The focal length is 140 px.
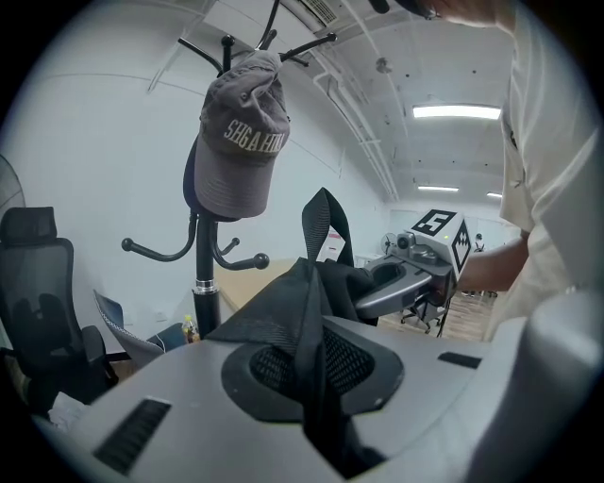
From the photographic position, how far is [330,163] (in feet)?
6.862

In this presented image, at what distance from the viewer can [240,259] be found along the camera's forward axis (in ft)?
4.082

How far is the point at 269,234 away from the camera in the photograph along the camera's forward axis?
146.3 cm

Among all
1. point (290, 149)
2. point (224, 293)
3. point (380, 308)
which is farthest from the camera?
point (290, 149)

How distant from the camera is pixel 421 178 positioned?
3.712 metres

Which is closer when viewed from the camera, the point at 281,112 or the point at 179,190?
the point at 281,112

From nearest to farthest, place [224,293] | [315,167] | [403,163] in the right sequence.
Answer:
1. [224,293]
2. [315,167]
3. [403,163]

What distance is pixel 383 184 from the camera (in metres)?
3.531

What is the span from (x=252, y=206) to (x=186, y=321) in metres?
0.760

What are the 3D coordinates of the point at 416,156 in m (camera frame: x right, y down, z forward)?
(3.156, -2.406, 2.979)

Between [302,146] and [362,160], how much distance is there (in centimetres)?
205.5

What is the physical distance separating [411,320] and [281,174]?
2586mm

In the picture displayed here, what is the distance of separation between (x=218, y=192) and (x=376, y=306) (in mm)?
243

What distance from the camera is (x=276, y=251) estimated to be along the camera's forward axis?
5.113 ft

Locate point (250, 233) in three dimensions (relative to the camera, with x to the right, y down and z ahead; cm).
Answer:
(-49.8, -8.3, 129.6)

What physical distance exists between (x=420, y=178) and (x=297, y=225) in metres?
4.830

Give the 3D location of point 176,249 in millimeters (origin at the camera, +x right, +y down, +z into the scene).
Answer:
(-912, 53, 830)

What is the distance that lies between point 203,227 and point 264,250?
1.256 m

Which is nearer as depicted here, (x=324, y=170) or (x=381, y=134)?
(x=324, y=170)

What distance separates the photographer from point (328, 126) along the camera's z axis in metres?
1.923

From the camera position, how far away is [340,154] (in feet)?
7.383

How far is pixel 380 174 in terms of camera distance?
3.050 m

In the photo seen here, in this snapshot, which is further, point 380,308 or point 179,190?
point 179,190
